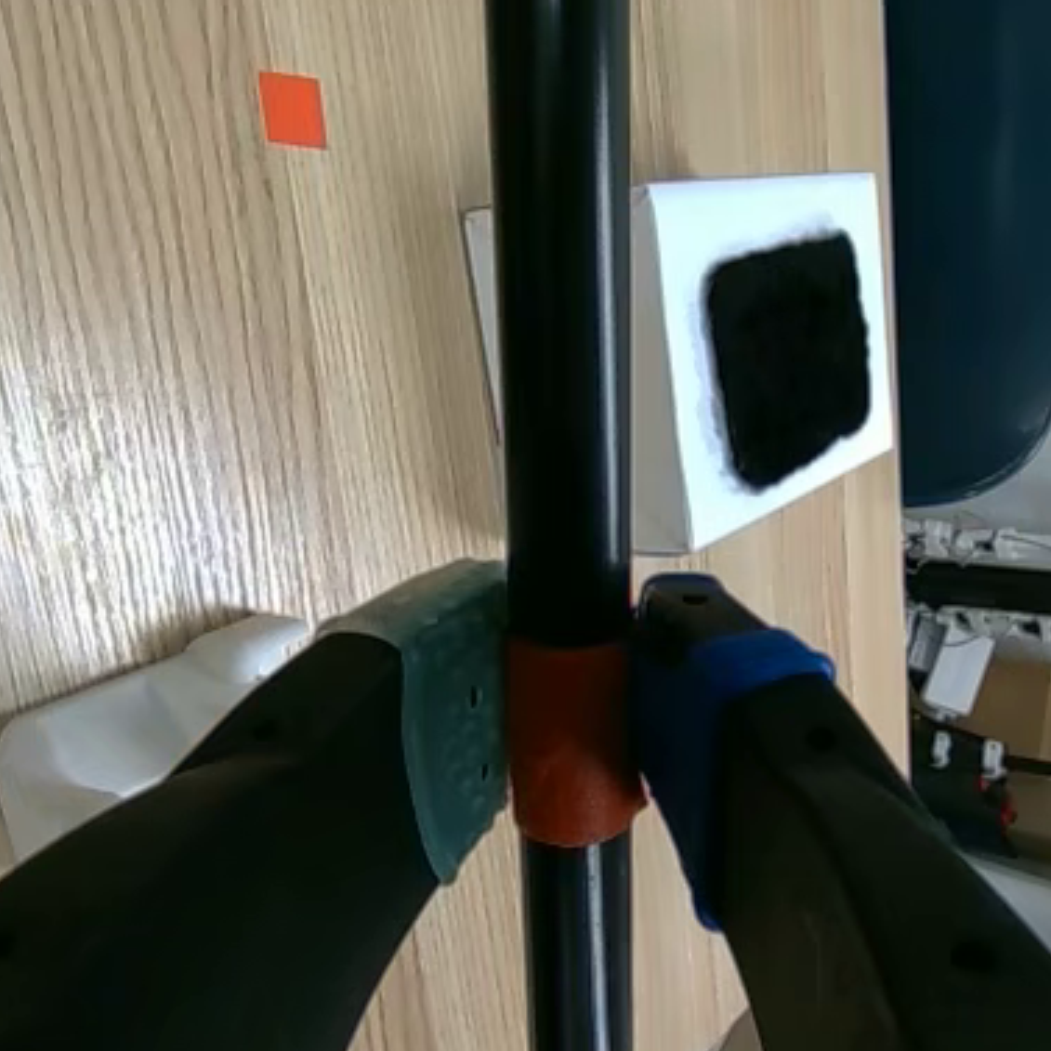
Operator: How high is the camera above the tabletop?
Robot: roughly 10.9 in
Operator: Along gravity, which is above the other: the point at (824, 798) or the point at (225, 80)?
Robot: the point at (824, 798)
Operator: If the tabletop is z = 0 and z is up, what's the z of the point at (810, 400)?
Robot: roughly 3.4 in
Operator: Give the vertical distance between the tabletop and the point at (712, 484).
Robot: roughly 3.1 in
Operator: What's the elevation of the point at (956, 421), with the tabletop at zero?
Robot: roughly 1.1 in
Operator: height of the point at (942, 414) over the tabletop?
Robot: roughly 0.8 in
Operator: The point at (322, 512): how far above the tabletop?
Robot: roughly 0.0 in
